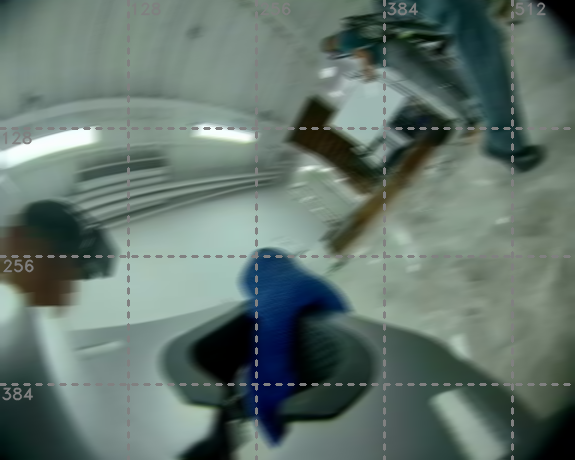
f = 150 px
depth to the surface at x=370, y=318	2.1 ft
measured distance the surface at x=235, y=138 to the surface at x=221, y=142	1.3 ft
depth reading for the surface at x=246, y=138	7.8 ft
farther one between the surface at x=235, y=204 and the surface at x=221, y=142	the surface at x=235, y=204
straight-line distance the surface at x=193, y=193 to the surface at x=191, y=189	1.0 ft
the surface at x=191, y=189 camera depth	7.3 ft
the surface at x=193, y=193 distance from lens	8.3 ft
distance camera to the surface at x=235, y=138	7.2 ft
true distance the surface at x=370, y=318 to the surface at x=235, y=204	9.8 ft
